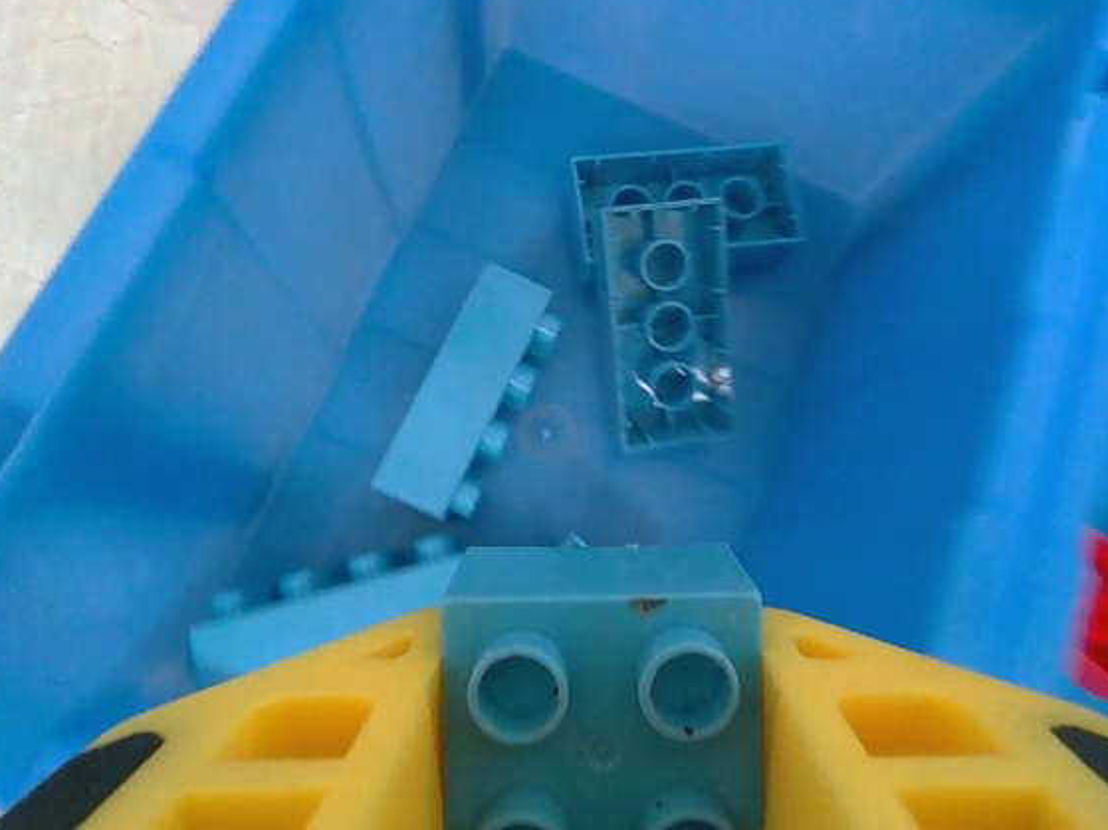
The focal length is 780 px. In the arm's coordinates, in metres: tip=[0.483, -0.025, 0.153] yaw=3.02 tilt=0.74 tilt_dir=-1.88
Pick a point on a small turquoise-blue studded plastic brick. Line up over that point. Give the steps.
Small turquoise-blue studded plastic brick: at (601, 670)
Where the gripper would land: (603, 651)
Error right in the image ≈ -0.004 m
Error up in the image ≈ 0.000 m
Image right, in the arm's axes = (cos(yaw), sin(yaw)) = (cos(3.02), sin(3.02)) = (-0.993, 0.121)
Image up, in the arm's axes = (-sin(yaw), cos(yaw)) = (-0.121, -0.993)
Move = error right · image right + error up · image up = -0.004 · (-0.993, 0.121) + 0.000 · (-0.121, -0.993) = (0.004, 0.000) m
New position = tip + move = (0.483, -0.025) + (0.004, 0.000) = (0.487, -0.025) m
Distance to move = √(0.004² + 0.000²) = 0.004 m
Lined up already (within 0.02 m)? 0.004 < 0.02, so yes
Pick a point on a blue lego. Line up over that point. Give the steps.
Blue lego: at (452, 434)
Where the gripper would land: (603, 651)
Error right in the image ≈ -0.020 m
Error up in the image ≈ 0.042 m
Image right, in the arm's axes = (cos(yaw), sin(yaw)) = (cos(3.02), sin(3.02)) = (-0.993, 0.121)
Image up, in the arm's axes = (-sin(yaw), cos(yaw)) = (-0.121, -0.993)
Move = error right · image right + error up · image up = -0.020 · (-0.993, 0.121) + 0.042 · (-0.121, -0.993) = (0.015, -0.044) m
New position = tip + move = (0.483, -0.025) + (0.015, -0.044) = (0.498, -0.069) m
Distance to move = √(0.015² + (-0.044)²) = 0.046 m
Lined up already (within 0.02 m)? 0.046 ≥ 0.02, so no
